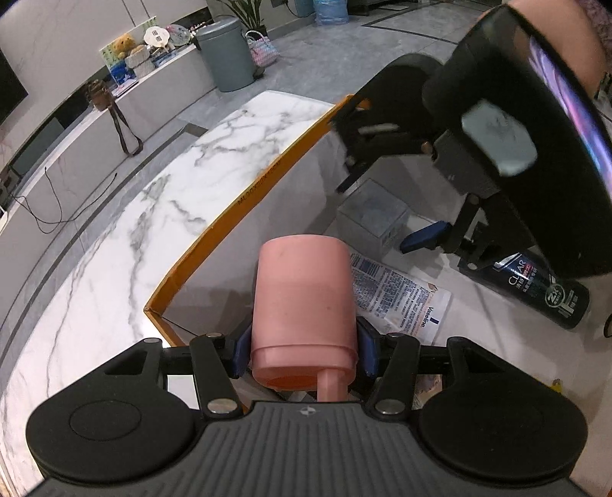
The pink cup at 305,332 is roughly 4.6 centimeters across.
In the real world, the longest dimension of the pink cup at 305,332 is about 7.5 centimeters.
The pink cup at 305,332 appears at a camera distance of 11.7 centimeters.
